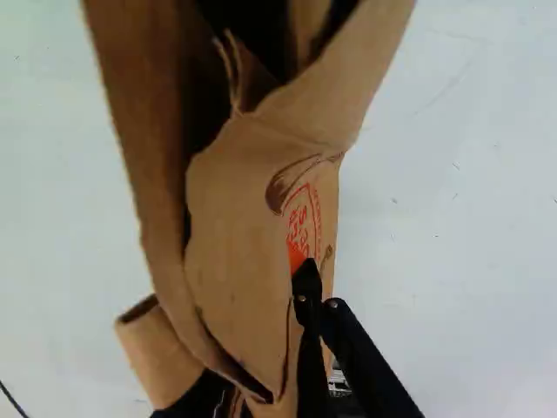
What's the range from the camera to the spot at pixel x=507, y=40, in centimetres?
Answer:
40.7 cm
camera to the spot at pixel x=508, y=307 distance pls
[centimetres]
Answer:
59.7 cm
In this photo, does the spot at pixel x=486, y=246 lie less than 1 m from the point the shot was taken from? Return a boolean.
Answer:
True
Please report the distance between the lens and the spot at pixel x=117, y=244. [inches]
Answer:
21.4 in
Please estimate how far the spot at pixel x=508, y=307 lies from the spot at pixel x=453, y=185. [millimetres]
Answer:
443 mm
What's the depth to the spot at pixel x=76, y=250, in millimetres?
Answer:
551 mm
